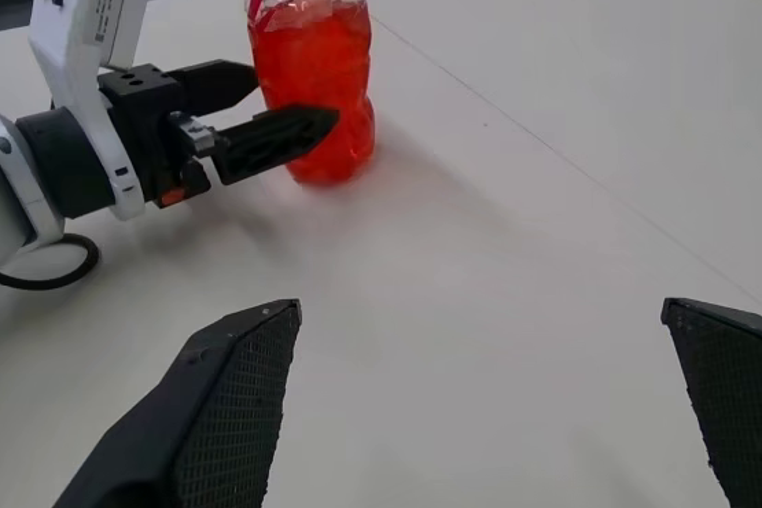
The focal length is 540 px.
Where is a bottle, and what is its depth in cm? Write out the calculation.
Location: (312, 87)
Opposite edges: (252, 61), (369, 58)
Span in pixels = √((369 − 252)² + (61 − 58)²) = 117 px
Actual span ≈ 6.3 cm
Distance from the camera = focal length × actual span / span in pixels = 540 × 6.3 / 117 = 29.1 cm
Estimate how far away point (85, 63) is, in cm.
21.5
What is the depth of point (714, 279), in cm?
29.2
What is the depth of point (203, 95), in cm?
31.2
